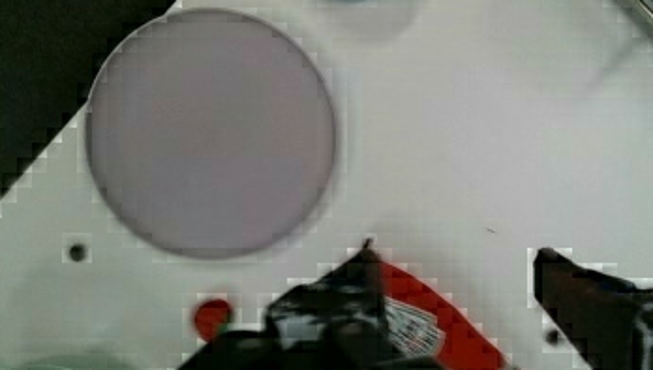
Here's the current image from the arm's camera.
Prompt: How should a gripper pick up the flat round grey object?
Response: Grip it gently by its rim and keep it level as it lifts.

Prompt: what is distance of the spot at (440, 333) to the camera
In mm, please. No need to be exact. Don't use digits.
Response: Five hundred fourteen millimetres.

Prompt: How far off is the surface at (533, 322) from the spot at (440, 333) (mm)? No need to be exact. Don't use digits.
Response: Eighty-four millimetres.

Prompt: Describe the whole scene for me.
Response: The camera looks down at a pale surface with a large round grey object on it and a dark area in one corner. Dark gripper parts reach in from the bottom edge, near a red item with a printed white label. A small round red thing is also visible close by.

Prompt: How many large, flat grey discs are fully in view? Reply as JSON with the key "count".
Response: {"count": 1}

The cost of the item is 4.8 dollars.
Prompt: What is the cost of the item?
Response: 4.8 dollars

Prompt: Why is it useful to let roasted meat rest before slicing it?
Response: Resting helps the meat hold on to more of its juices when it is cut.

